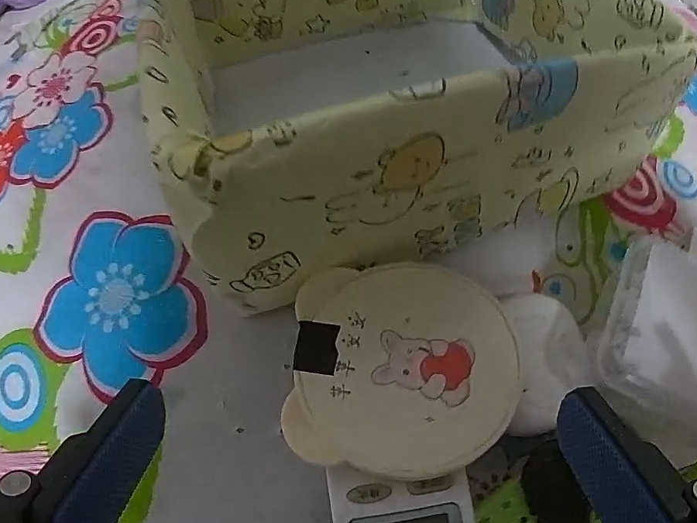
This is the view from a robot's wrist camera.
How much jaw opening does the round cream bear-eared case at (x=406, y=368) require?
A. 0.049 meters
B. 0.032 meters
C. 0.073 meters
C.
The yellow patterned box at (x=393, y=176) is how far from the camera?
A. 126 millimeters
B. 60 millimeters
A.
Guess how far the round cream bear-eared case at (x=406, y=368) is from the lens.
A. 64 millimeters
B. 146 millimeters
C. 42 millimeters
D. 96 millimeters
B.
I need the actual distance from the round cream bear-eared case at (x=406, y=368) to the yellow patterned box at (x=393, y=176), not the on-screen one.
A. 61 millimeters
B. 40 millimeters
A.
